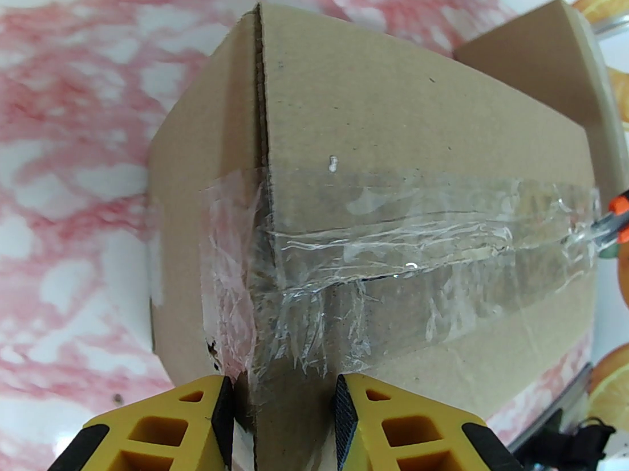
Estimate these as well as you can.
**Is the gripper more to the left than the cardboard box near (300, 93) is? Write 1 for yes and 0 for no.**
1

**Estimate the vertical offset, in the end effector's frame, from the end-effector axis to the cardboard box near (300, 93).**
up 6.5 centimetres

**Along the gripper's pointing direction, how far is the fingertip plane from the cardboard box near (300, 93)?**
3.0 centimetres

